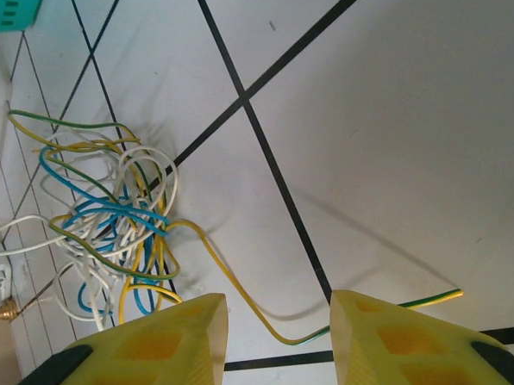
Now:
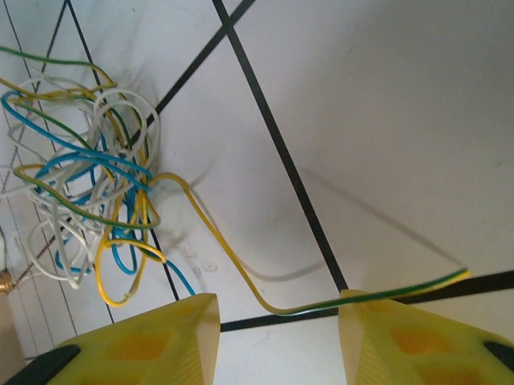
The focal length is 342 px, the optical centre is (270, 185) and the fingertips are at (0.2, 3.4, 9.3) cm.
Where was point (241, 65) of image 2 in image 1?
[255, 133]
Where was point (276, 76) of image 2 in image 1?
[287, 146]
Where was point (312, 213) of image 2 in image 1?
[316, 259]
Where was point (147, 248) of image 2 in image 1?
[163, 291]
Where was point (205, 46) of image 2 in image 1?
[222, 113]
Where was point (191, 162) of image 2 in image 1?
[208, 212]
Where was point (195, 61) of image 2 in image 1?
[212, 125]
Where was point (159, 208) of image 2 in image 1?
[174, 251]
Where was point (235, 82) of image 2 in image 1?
[249, 147]
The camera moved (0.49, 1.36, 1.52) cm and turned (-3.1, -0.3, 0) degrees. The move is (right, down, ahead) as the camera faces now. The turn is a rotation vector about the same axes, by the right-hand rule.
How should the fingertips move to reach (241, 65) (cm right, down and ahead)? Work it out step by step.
Match in image 1: (255, 133)
Lens distortion: small
With the camera's turn undone = (255, 133) rotated by (3.1, 0.3, 0) degrees = (257, 114)
Disparity in y = 114 - 65 = 49 px
Pixels from centre = 114 - 185 = -71 px
Depth = (focal length * move down - pixels from centre * move ahead) / disparity = (342 * 1.36 - (-71) * 1.52) / 49 = (465.12 - (-107.92)) / 49 = 573.04 / 49 = 11.7 cm
Right of the camera = (x - centre x) * depth / focal length = (241 - 270) * 11.7 / 342 = -1.0 cm
Down from the camera = (y - centre y) * depth / focal length = (65 - 185) * 11.7 / 342 = -4.1 cm
Offset = (right, down, depth) - fingertips = (-1.0, -4.1, 11.7) - (0.2, 3.4, 9.3) = (-1.2, -7.5, 2.4) cm
Between the fingers? no
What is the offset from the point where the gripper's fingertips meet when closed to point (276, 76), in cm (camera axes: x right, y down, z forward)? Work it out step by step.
Match in image 1: (287, 146)
Lens distortion: small
With the camera's turn undone = (287, 146) rotated by (3.1, 0.3, 0) degrees = (289, 127)
Disparity in y = 127 - 76 = 51 px
Pixels from centre = 127 - 185 = -58 px
Depth = (focal length * move down - pixels from centre * move ahead) / disparity = (342 * 1.36 - (-58) * 1.52) / 51 = (465.12 - (-88.16)) / 51 = 553.28 / 51 = 10.8 cm
Right of the camera = (x - centre x) * depth / focal length = (276 - 270) * 10.8 / 342 = 0.2 cm
Down from the camera = (y - centre y) * depth / focal length = (76 - 185) * 10.8 / 342 = -3.4 cm
Offset = (right, down, depth) - fingertips = (0.2, -3.4, 10.8) - (0.2, 3.4, 9.3) = (0.0, -6.8, 1.5) cm
Between the fingers? no
